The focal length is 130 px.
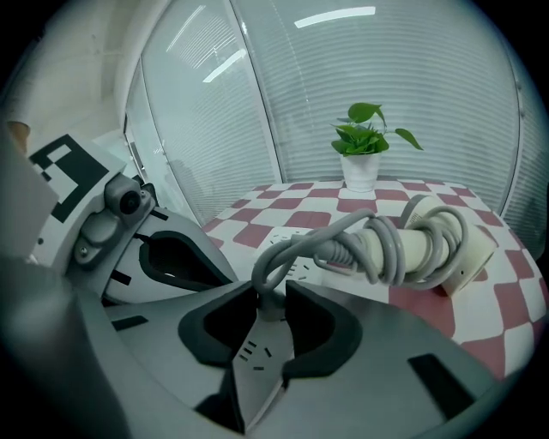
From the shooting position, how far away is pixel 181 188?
3.488ft

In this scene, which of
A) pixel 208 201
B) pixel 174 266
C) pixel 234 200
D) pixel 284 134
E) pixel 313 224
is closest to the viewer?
pixel 174 266

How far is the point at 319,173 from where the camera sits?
495 mm

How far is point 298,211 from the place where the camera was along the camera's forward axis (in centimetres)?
29.3

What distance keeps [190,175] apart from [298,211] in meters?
0.984

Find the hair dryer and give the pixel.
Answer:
[468, 257]

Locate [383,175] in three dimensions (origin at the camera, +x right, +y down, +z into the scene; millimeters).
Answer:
(379, -142, 364)

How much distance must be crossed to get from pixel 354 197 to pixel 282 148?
36.1cm

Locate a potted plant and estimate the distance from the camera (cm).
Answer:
(364, 153), 23.3 cm

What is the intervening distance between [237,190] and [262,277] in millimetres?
736

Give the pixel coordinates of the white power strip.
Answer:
(293, 270)

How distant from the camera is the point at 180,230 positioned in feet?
0.336

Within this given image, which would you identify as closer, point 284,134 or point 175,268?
point 175,268

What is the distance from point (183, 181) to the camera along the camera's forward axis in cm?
98.7

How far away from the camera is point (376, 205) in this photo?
23.4 cm

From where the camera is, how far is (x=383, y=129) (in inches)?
11.63

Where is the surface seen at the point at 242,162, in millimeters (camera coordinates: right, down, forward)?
(-164, -274, 625)

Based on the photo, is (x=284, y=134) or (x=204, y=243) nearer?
(x=204, y=243)

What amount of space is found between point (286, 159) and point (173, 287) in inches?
21.74

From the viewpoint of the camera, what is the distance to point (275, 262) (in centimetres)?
7.8

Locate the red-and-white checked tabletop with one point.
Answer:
(513, 295)
